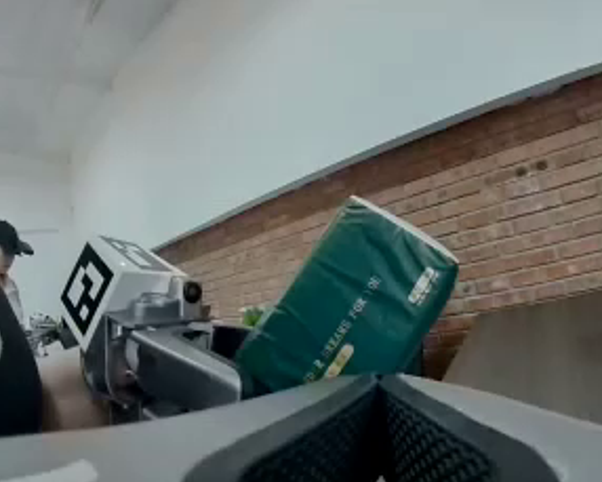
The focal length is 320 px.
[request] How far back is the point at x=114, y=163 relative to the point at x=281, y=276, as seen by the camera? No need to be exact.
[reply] 1.0 m
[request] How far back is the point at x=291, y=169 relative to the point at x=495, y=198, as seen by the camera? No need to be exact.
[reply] 0.4 m
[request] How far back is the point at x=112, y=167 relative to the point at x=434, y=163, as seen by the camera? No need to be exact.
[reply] 1.6 m
